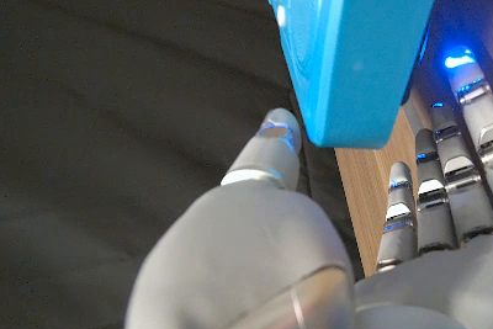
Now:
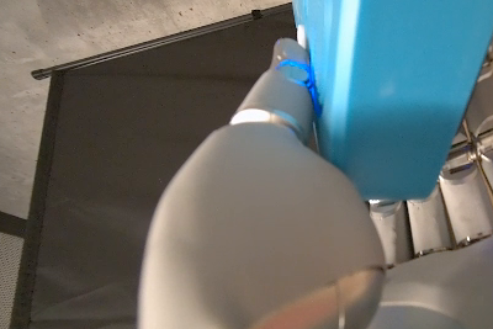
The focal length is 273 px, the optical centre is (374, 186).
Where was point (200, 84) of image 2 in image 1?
[91, 28]
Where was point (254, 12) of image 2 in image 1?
out of view
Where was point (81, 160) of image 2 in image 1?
out of view
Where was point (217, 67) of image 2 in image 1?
[122, 17]
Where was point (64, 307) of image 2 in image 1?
out of view
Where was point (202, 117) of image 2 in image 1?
[81, 65]
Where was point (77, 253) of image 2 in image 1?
out of view
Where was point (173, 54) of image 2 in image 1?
out of view
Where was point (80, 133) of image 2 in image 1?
out of view
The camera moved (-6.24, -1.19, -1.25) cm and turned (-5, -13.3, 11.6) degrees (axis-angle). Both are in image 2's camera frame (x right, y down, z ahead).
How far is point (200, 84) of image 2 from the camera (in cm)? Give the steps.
In image 1: (91, 28)
Lens distortion: small, but non-square pixels can throw off triangulation
Depth ~ 68.2 cm
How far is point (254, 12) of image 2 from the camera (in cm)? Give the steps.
In image 1: out of view, so can't triangulate
Depth ~ 78.4 cm
